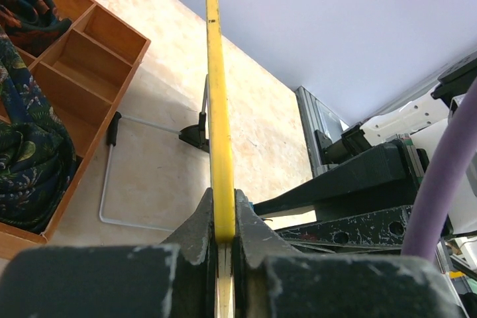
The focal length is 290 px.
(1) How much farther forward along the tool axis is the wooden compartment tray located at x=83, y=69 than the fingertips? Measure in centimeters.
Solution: 24.4 cm ahead.
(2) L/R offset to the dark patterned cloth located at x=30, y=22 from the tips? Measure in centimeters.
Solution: Close to 20.1 cm left.
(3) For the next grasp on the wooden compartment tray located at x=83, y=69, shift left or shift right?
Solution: From what I can see, left.
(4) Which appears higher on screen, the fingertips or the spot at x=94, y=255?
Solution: In the frame, the fingertips appear higher than the spot at x=94, y=255.
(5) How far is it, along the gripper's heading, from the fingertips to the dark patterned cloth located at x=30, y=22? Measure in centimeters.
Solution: Approx. 21.2 cm.
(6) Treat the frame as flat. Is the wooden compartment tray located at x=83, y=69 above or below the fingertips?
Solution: The wooden compartment tray located at x=83, y=69 appears above the fingertips in the frame.
